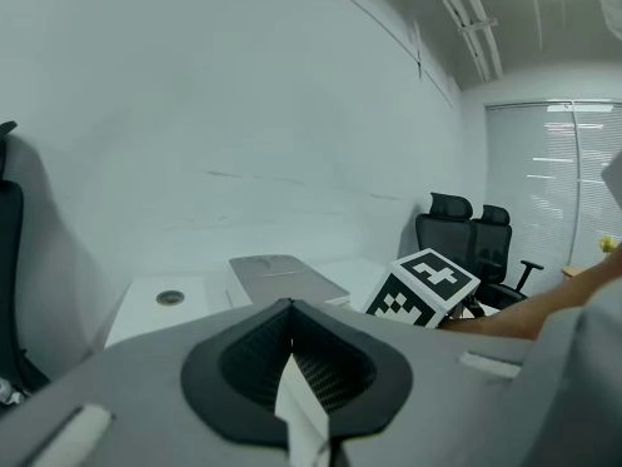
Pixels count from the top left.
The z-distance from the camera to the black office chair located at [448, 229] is 101.8 centimeters.
